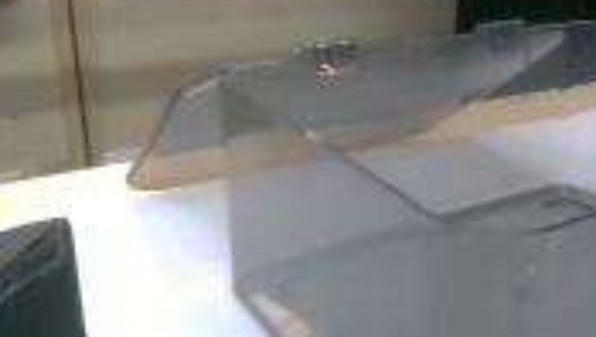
[request] Quick one: the spot at pixel (291, 277) or the box at (556, 250), which is farther out from the camera?
[reply] The spot at pixel (291, 277)
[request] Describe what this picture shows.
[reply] A see-through grey container with its lid tilted open sits on a white surface, with a beige panelled surface behind it and a dark object at the lower left.
[request] Less than 3000 mm from the camera: is that where the spot at pixel (39, 49) is? Reply YES or NO.
[reply] YES
[request] How far away from the viewer does the spot at pixel (131, 8) sit?
[reply] 1495 mm
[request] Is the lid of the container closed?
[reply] No, it's open.
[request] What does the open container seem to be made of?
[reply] Clear, grey-tinted plastic
